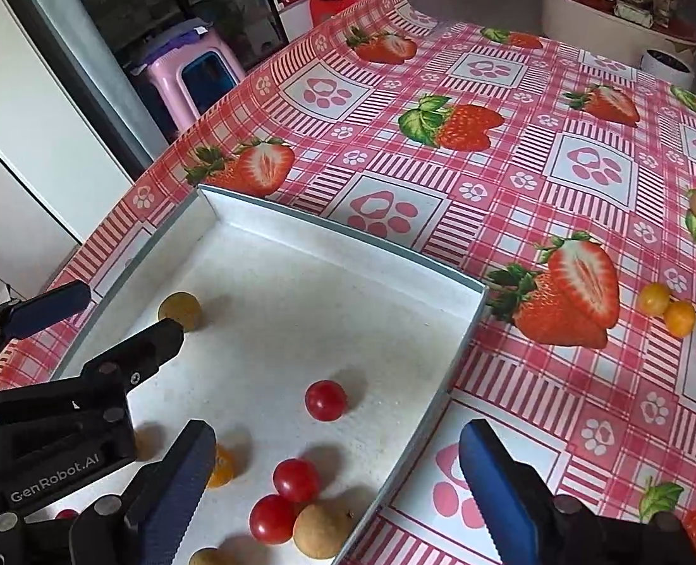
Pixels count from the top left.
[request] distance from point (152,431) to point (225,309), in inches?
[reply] 3.5 inches
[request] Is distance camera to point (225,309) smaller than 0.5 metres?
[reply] Yes
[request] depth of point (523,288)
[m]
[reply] 0.207 metres
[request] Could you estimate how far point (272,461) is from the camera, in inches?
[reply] 6.9 inches
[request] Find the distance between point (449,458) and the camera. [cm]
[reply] 16.4 centimetres
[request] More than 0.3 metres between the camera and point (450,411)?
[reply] No
